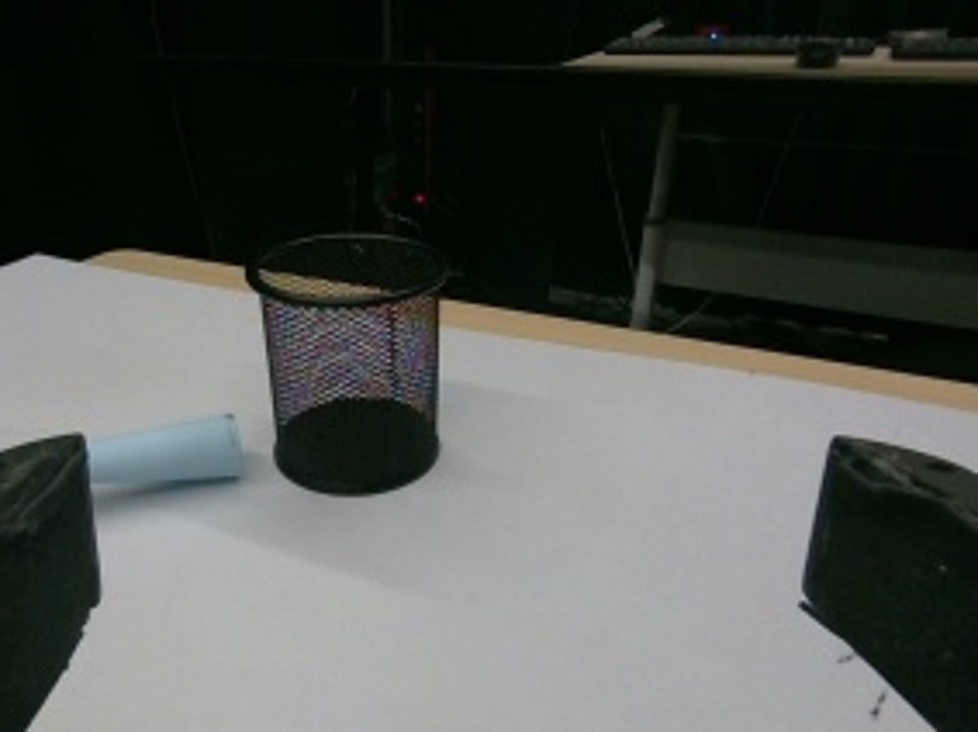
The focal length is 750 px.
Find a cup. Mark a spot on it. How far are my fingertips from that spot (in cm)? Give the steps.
Where the fingertips would meet: at (440, 456), depth: about 11.2 cm
Cup: at (371, 364), depth: about 31.6 cm
Ahead = object depth - fingertip depth = 31.6 - 11.2 = 20.4 cm
Right of the fingertips: about -1.3 cm
Down from the fingertips: about -2.7 cm
Distance = sqrt(ahead^2 + right^2 + down^2) = sqrt(20.4^2 + (-1.3)^2 + (-2.7)^2) = 20.6 cm
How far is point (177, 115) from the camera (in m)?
1.619
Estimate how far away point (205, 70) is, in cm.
134.9
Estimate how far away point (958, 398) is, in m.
0.454
